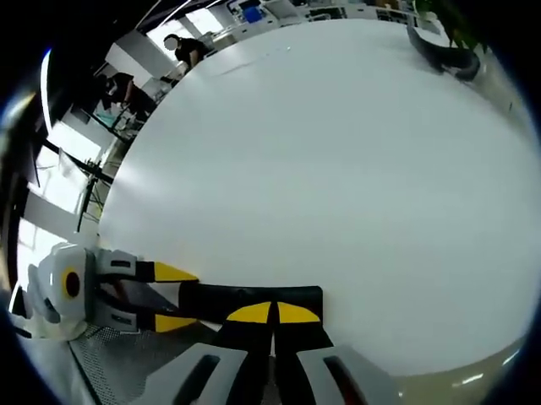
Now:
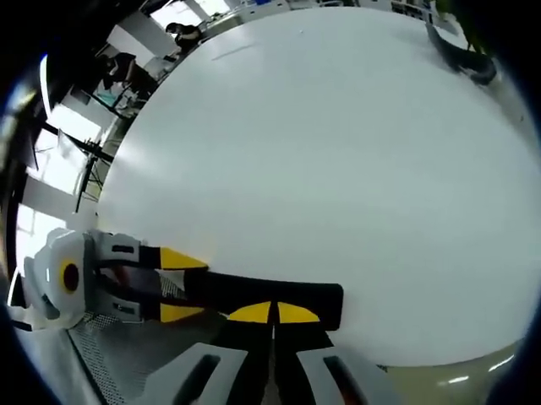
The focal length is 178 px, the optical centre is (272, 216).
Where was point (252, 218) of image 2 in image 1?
[239, 231]
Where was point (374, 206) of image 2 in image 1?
[358, 212]
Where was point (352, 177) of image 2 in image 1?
[334, 186]
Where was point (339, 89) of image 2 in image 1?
[322, 101]
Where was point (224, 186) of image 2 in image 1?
[214, 202]
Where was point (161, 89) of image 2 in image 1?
[159, 110]
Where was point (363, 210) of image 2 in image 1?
[346, 217]
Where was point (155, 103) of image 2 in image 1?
[153, 123]
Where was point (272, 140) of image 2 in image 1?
[258, 156]
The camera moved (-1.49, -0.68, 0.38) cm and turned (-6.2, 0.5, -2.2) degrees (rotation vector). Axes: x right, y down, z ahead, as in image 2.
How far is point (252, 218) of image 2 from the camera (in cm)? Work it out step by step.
Same point in image 1: (239, 231)
Lens distortion: small
Corrected for the turn = (239, 231) rotated by (6.2, -0.5, 2.2) degrees = (237, 210)
Shift in x = 237 - 252 = -15 px
Pixels from centre = 237 - 272 = -35 px
Depth = (focal length * move right - pixels from centre * move ahead) / shift = (178 * (-1.49) - (-35) * 0.38) / (-15) = (-265.22 - (-13.3)) / (-15) = -251.92 / (-15) = 16.8 cm
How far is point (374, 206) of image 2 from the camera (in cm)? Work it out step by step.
Same point in image 1: (358, 212)
Lens distortion: too large to triangulate
Estimated depth ≈ 13.2 cm
